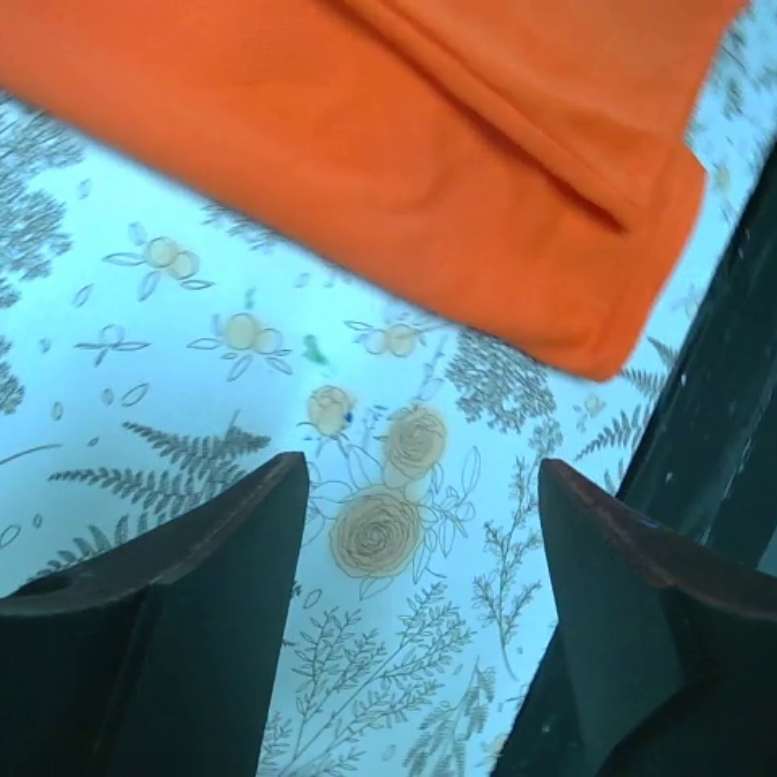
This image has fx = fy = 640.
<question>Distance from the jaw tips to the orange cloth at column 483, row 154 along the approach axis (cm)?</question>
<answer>14.4 centimetres.</answer>
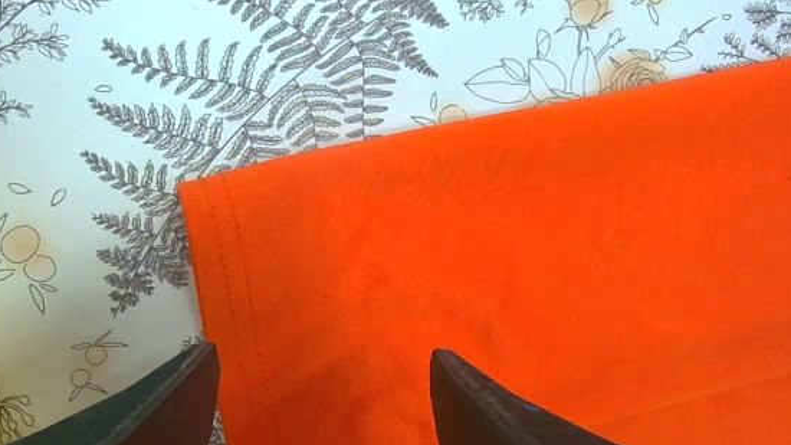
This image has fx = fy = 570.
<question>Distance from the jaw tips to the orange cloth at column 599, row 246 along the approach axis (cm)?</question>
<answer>6.7 centimetres.</answer>
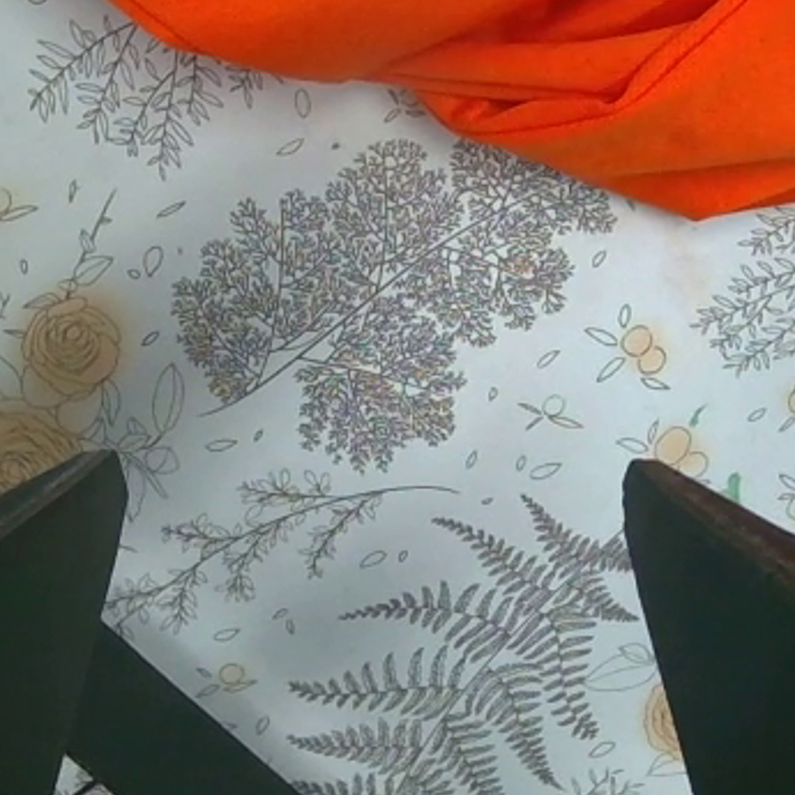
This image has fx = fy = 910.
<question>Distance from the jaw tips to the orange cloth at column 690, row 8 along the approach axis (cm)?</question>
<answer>12.1 centimetres.</answer>
